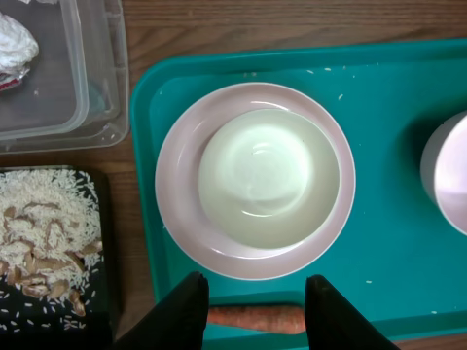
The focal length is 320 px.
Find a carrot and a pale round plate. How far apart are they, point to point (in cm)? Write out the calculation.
Carrot: pixel (279, 319), depth ≈ 31.3 cm
Pale round plate: pixel (235, 261), depth ≈ 31.2 cm
Gap across the image ≈ 7.3 cm
Depth gap = 31.3 - 31.2 = 0.1 cm
Distance = sqrt(gap across the image^2 + depth gap^2) = sqrt(7.3^2 + 0.1^2) = 7.3 cm
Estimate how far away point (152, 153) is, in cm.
30.2
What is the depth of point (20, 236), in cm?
28.6
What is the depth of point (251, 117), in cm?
28.4
